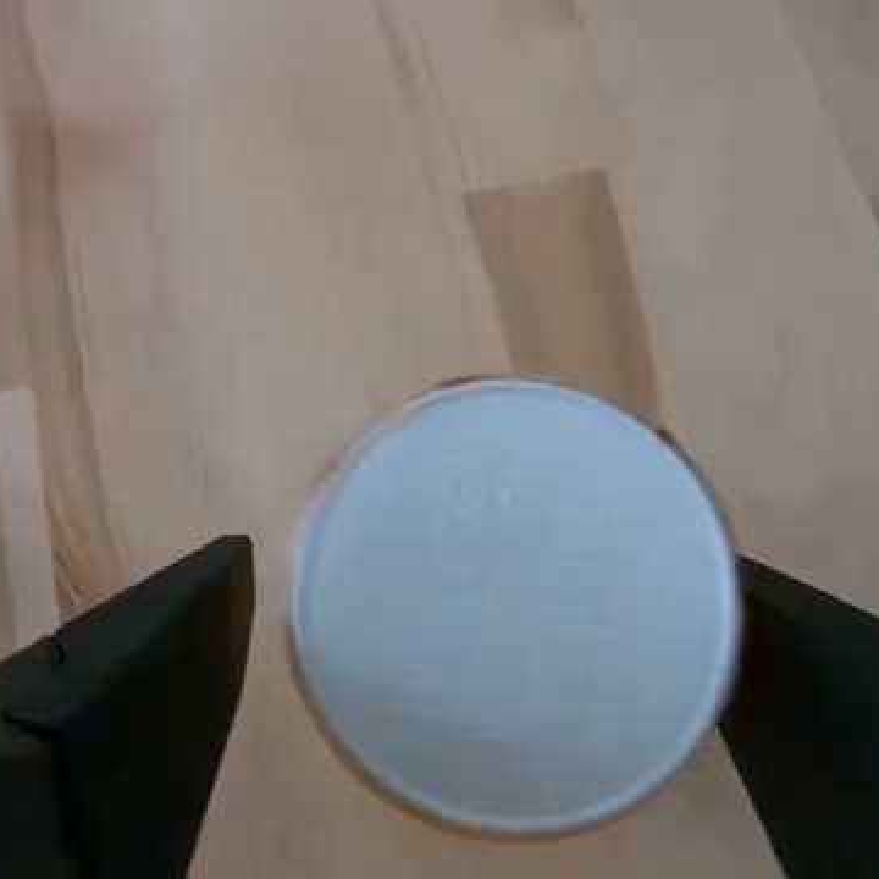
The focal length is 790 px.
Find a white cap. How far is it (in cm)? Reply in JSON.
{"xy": [513, 589], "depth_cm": 7.6}
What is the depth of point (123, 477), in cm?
14.9
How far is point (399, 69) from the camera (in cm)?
17.5
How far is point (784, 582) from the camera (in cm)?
9.1
